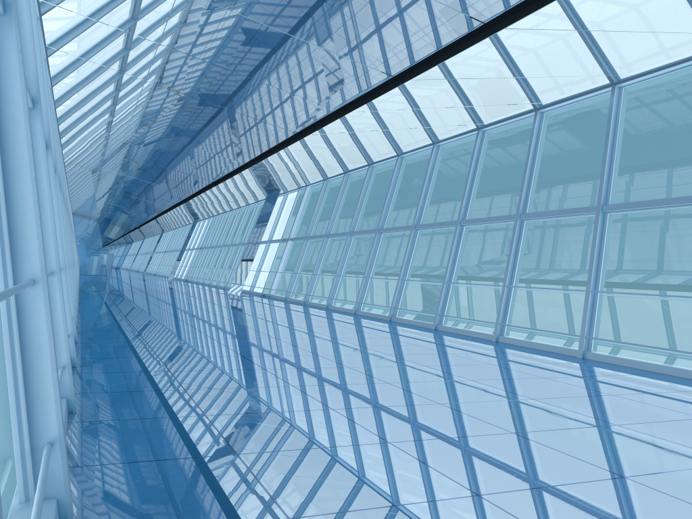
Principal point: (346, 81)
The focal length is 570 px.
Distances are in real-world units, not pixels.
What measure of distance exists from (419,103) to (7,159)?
24.2 ft

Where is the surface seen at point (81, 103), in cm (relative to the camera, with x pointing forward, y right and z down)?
(1267, -586, 48)

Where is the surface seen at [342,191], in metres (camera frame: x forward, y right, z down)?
(20.54, -0.13, 3.96)

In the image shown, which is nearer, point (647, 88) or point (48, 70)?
point (48, 70)

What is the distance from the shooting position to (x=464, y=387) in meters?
5.74

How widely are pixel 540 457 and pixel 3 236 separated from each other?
4391 cm

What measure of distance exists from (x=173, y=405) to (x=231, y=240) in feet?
169

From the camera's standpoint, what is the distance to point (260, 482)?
2929 mm

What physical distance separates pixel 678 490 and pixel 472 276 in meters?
39.9

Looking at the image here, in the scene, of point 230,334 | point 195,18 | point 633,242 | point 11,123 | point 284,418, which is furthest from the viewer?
point 633,242

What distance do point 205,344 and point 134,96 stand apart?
521 cm

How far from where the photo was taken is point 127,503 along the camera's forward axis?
261cm

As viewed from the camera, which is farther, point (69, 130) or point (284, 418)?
point (69, 130)

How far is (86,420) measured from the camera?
12.9 feet

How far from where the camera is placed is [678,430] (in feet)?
14.4

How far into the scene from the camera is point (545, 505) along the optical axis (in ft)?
9.22

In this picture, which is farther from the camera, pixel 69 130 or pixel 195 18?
pixel 69 130

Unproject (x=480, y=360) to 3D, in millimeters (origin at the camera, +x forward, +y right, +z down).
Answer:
(7692, 1813, 3755)

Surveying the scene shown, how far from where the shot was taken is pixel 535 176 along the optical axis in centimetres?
4749

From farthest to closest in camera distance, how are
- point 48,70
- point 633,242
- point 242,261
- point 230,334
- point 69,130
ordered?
point 633,242, point 242,261, point 69,130, point 48,70, point 230,334

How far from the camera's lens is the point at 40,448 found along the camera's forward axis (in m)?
2.42

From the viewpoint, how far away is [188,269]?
39.7 meters

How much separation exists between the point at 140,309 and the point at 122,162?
618 centimetres
